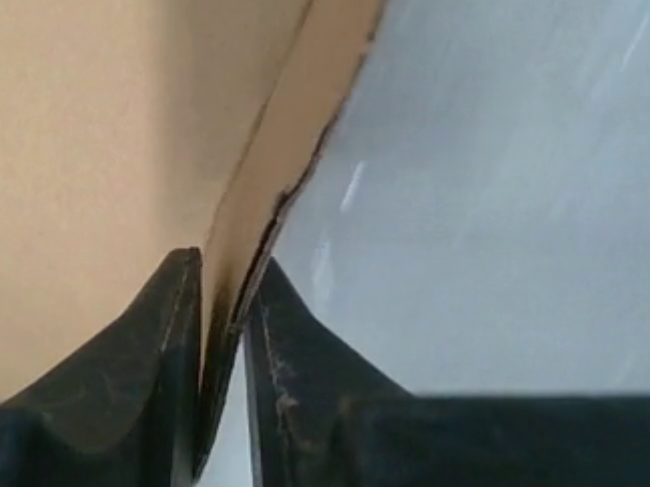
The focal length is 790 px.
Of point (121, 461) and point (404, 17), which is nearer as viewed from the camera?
point (121, 461)

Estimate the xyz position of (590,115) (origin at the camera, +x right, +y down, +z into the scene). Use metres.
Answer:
(0.053, -0.026, 0.164)

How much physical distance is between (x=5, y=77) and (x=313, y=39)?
0.068 metres

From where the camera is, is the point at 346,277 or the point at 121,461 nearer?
the point at 121,461

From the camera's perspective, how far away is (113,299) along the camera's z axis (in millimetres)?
192

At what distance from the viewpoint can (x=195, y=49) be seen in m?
0.158

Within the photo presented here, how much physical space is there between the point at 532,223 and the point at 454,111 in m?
0.032

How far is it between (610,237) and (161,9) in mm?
108

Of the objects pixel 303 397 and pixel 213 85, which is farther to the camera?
pixel 213 85

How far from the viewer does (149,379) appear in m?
0.086

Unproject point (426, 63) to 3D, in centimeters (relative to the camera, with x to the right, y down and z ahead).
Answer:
(2.0, -3.6, 15.9)

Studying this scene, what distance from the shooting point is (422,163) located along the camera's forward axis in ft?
0.562

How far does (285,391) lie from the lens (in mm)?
84

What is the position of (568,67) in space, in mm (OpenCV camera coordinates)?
(48, -35, 159)

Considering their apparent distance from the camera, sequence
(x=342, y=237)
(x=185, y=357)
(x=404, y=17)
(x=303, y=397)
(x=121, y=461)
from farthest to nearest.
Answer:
1. (x=342, y=237)
2. (x=404, y=17)
3. (x=185, y=357)
4. (x=303, y=397)
5. (x=121, y=461)

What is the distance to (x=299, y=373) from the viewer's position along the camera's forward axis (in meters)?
0.090

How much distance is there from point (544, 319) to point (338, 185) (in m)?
0.059

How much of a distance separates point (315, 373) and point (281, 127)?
0.086 m

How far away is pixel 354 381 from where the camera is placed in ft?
0.289

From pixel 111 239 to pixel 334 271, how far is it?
2.08 inches

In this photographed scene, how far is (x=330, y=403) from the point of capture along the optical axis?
8.1 cm

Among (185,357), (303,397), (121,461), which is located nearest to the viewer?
(121,461)

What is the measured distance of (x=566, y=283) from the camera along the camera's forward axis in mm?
187
